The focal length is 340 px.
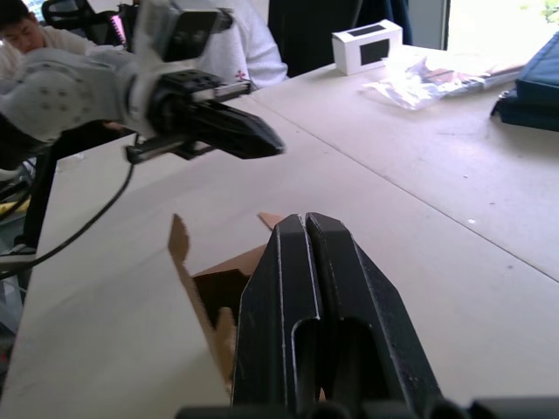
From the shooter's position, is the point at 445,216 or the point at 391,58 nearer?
the point at 445,216

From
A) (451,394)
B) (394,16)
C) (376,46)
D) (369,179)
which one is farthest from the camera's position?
(394,16)

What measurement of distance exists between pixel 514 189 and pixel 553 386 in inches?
7.14

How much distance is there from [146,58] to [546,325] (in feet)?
1.015

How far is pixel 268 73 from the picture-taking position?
0.970m

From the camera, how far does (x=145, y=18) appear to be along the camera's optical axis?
22.0cm

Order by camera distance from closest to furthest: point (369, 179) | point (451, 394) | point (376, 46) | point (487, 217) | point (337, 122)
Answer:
point (451, 394), point (487, 217), point (369, 179), point (337, 122), point (376, 46)

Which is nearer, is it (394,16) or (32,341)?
(32,341)

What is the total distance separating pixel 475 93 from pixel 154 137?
0.443m

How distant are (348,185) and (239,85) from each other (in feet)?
0.534

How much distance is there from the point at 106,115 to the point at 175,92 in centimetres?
7.7

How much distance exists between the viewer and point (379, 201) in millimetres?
338

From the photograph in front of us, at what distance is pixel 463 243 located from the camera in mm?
269

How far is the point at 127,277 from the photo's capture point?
33.1 centimetres

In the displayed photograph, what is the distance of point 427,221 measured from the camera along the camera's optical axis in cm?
30.0

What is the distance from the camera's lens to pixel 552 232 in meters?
0.253

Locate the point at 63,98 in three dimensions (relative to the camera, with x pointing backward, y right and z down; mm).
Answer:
(-253, -159, -81)

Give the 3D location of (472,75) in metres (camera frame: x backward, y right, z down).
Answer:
(-0.467, 0.270, -0.183)

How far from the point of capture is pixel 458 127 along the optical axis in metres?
0.414

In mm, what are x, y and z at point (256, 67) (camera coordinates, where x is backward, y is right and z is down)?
(-957, -58, -392)

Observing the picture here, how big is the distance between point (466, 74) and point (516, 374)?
1.379ft

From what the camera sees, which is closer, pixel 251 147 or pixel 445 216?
pixel 251 147

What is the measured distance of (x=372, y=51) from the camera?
63.0cm
